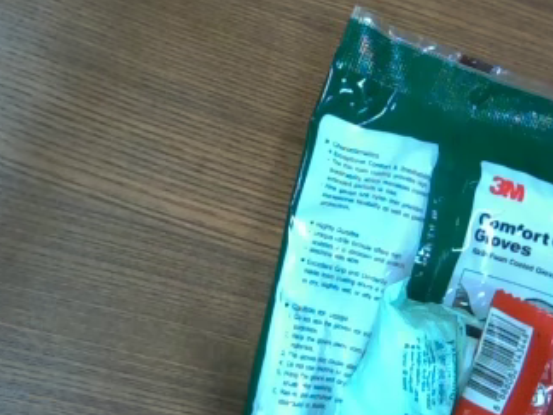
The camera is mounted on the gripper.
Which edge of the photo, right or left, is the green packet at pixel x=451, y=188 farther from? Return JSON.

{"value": "left"}

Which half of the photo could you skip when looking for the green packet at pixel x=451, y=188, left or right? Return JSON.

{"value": "left"}

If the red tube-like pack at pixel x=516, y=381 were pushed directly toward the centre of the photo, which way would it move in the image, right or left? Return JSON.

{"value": "left"}

